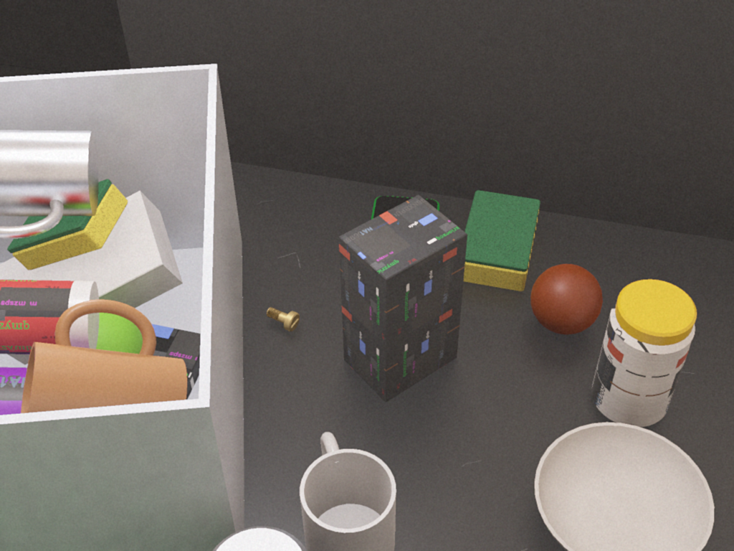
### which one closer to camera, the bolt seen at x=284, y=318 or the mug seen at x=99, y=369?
mug

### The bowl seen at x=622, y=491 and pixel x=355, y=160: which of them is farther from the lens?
pixel x=355, y=160

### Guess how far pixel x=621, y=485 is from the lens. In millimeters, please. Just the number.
805

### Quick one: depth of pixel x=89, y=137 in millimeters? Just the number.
804

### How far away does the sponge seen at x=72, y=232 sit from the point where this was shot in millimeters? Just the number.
842

